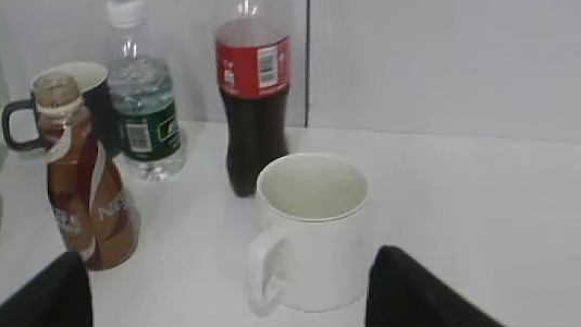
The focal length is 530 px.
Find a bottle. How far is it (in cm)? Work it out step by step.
Position in the image: (140, 84)
Opposite edges: (111, 94), (171, 82)
Size in pixels = √((171 - 111)² + (94 - 82)²) = 61 px
Actual size ≈ 5.5 cm
Distance = focal length · actual size / size in pixels = 530 · 5.5 / 61 = 47.8 cm
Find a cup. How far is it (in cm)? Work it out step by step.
Position in the image: (310, 256)
Opposite edges: (304, 311), (319, 153)
Size in pixels = √((319 - 304)² + (311 - 153)²) = 159 px
Actual size ≈ 11.5 cm
Distance = focal length · actual size / size in pixels = 530 · 11.5 / 159 = 38.3 cm
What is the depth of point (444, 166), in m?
0.505
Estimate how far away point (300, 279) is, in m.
0.364
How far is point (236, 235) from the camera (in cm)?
44.9
